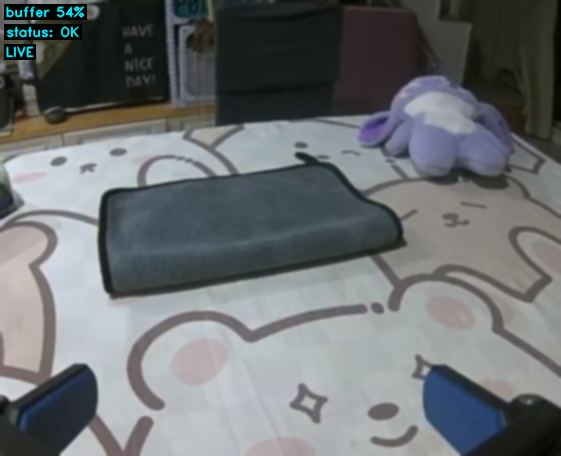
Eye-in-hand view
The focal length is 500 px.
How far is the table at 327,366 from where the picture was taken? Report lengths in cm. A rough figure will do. About 38 cm
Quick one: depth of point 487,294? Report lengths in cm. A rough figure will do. About 46 cm
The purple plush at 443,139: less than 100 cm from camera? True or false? True
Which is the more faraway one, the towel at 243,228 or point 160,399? The towel at 243,228
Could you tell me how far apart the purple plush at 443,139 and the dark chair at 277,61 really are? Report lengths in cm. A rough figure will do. About 83 cm
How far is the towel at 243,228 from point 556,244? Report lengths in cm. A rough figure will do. About 38 cm
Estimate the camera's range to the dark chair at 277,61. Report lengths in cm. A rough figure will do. About 135 cm
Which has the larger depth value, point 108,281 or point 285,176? Point 285,176
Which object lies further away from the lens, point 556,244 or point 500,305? Point 556,244
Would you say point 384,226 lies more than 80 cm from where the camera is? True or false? False
